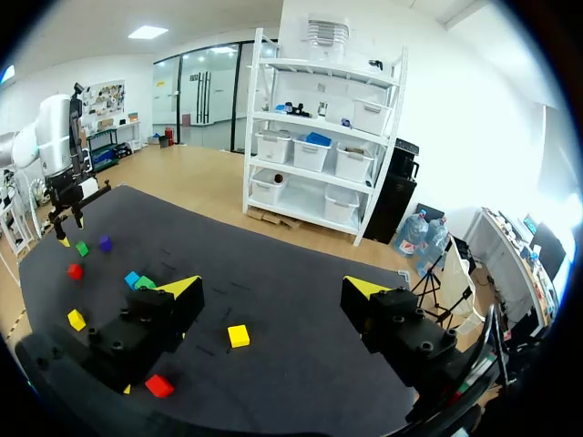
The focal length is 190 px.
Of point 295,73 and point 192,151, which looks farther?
point 192,151

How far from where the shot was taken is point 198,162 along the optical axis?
300.3 cm

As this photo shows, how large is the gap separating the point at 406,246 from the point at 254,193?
157.6 centimetres

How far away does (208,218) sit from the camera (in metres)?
0.560

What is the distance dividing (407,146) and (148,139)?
16.686 ft

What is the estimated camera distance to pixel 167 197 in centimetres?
202.7

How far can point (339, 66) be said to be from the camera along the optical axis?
3.503ft

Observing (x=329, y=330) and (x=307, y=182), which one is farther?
(x=307, y=182)

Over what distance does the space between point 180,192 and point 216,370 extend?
2258 millimetres

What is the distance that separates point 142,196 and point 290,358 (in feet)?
2.410

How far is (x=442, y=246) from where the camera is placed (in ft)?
3.885

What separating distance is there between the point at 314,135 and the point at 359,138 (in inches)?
17.47

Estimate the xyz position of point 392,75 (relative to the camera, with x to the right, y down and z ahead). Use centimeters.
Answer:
(104.9, -126.4, 120.3)

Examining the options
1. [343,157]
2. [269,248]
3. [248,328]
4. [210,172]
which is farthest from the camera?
[210,172]

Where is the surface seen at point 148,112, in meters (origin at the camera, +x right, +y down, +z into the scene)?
(-3.149, -2.402, 3.395)

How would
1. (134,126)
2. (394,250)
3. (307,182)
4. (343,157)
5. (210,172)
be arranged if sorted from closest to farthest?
1. (343,157)
2. (394,250)
3. (307,182)
4. (210,172)
5. (134,126)

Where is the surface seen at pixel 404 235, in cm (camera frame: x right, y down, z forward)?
(122.2, 22.9, 156.3)

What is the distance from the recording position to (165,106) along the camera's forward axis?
3396mm

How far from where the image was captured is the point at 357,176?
4.718 ft

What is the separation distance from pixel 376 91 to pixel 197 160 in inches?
114.50

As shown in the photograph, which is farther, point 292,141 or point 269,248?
point 292,141

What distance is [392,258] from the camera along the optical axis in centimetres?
156.5

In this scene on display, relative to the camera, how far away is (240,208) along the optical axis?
2.002 m
